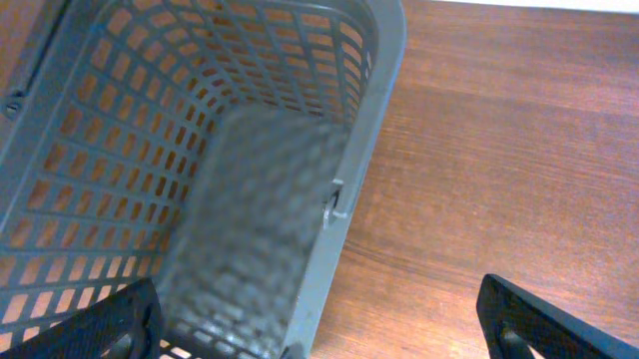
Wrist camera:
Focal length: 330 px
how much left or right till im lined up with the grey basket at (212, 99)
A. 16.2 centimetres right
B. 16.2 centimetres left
B

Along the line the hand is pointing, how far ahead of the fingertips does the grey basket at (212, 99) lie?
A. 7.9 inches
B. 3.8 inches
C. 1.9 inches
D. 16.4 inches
D

